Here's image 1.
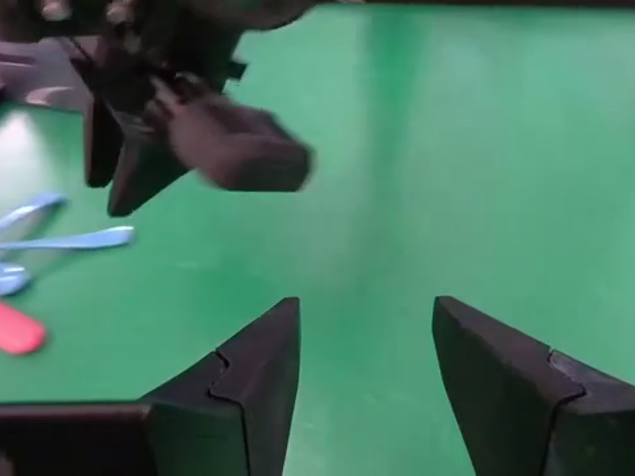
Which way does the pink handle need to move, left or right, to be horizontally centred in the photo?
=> right
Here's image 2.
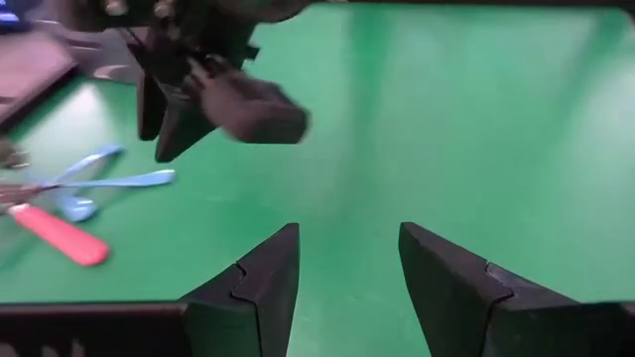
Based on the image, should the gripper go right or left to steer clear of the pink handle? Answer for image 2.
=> right
